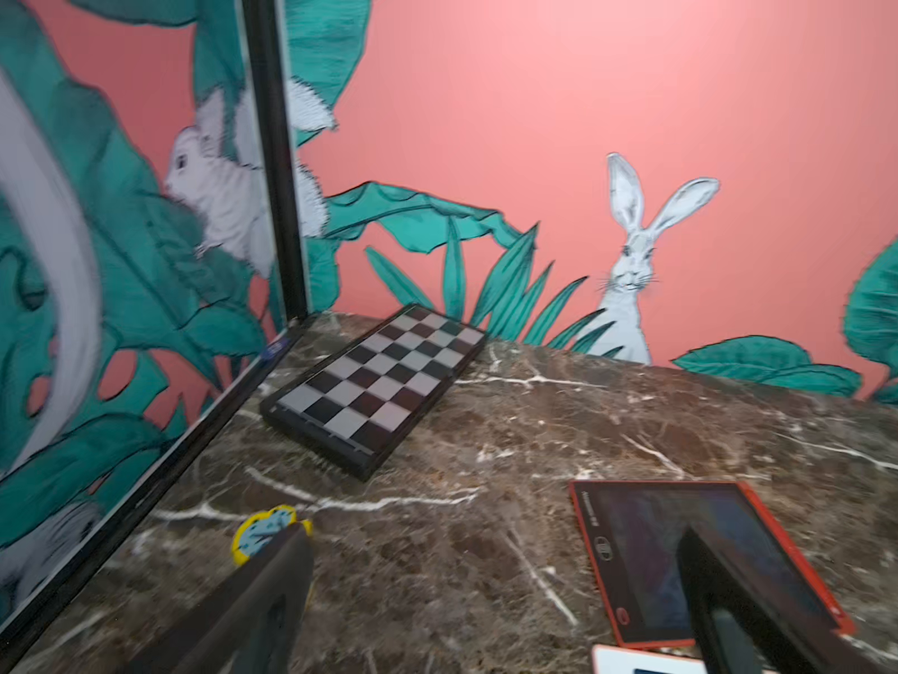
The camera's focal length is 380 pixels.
jaw tip to the chessboard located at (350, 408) distance - 34.9cm
